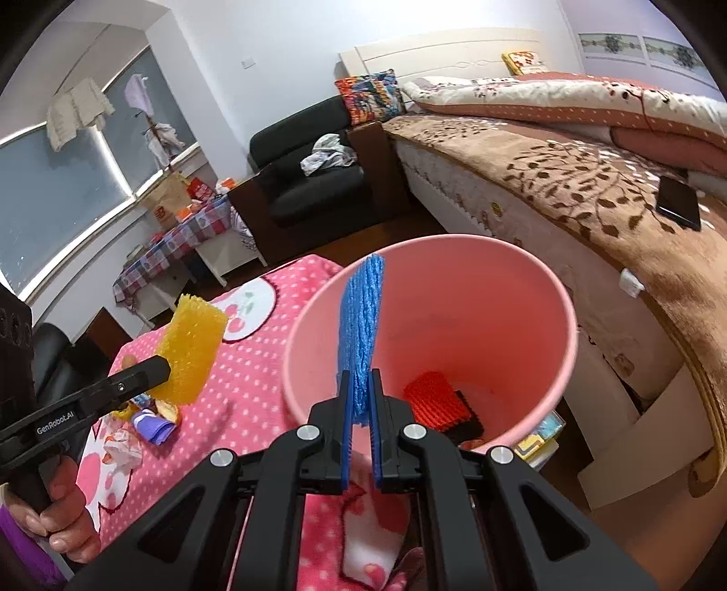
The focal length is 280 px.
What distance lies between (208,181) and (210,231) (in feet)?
2.602

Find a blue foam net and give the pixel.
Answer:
(361, 336)

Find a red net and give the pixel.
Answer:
(433, 400)

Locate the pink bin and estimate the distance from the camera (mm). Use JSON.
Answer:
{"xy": [536, 318], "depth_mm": 205}

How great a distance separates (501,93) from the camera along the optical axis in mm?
572

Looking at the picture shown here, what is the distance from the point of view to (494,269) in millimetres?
240

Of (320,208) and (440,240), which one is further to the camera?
(320,208)

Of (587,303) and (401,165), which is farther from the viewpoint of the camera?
(401,165)

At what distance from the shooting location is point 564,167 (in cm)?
32.0

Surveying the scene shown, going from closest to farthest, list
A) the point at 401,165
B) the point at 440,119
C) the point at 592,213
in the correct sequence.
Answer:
1. the point at 592,213
2. the point at 440,119
3. the point at 401,165

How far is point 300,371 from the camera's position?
0.704 feet

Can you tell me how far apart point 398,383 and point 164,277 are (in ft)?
6.905

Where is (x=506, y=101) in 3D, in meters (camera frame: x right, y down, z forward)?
(0.421, -0.599, 0.566)

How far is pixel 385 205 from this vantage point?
143.2cm

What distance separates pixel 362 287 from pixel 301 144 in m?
1.828

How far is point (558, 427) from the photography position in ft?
0.923

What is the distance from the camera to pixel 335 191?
1.352 meters

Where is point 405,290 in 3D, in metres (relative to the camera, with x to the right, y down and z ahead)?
(0.047, -0.019, 0.302)

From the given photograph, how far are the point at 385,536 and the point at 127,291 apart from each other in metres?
2.271

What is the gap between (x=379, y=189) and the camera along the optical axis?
1.374 m
